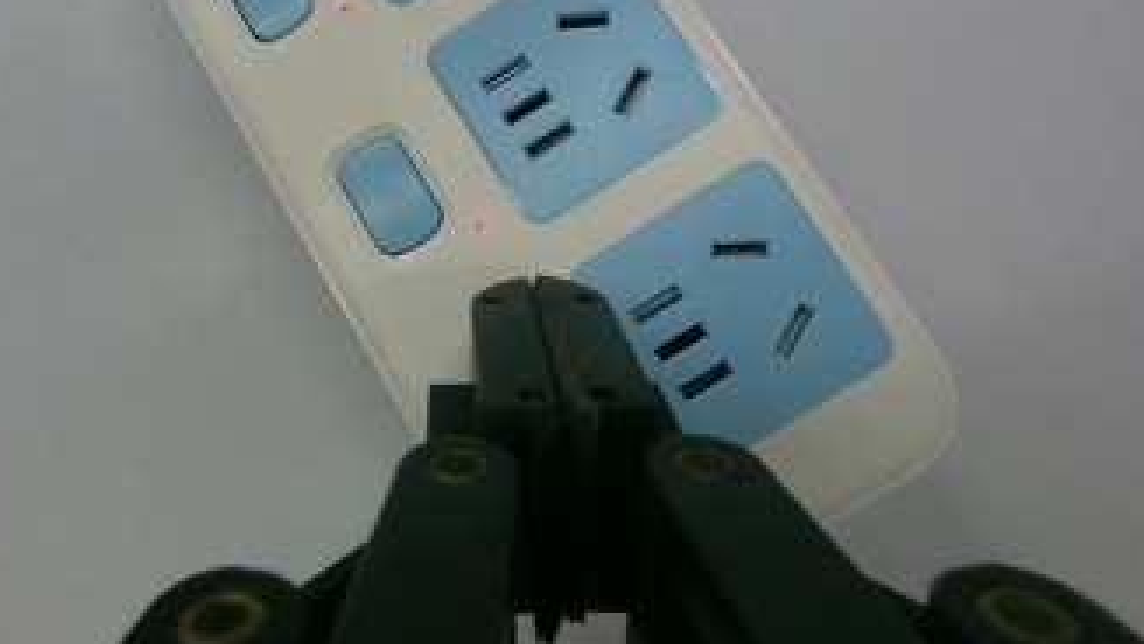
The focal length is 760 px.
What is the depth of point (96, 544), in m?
0.149
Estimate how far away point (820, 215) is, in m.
0.108
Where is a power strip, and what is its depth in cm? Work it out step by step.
Pixel: (606, 96)
Opposite edges: (336, 292), (712, 30)
Size in the image = sqrt((712 - 336)**2 + (292 - 30)**2) = 458 px
Real size ~ 6.9 cm
Depth = focal length * real size / size in the image = 760 * 6.9 / 458 = 11.4 cm
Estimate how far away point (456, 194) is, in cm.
11.6
